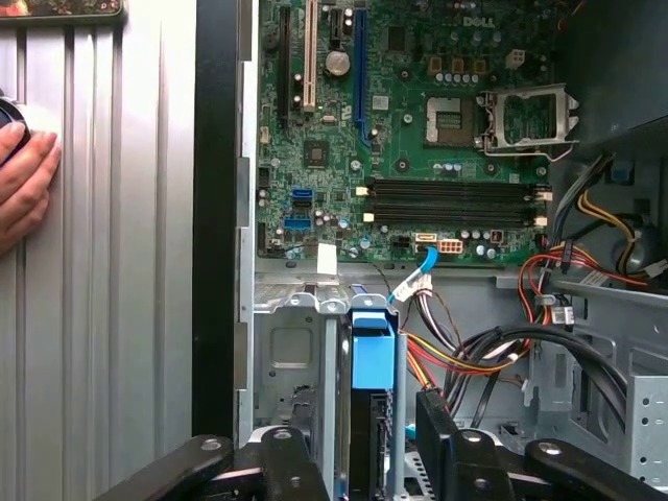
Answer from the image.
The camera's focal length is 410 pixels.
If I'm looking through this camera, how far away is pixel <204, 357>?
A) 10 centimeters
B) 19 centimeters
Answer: B
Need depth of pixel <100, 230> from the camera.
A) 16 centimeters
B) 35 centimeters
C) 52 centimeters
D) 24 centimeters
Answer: B
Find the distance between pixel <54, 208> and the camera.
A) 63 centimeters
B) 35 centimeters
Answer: B
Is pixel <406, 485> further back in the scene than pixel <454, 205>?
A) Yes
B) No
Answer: B
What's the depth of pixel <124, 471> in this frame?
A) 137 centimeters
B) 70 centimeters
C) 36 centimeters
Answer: C
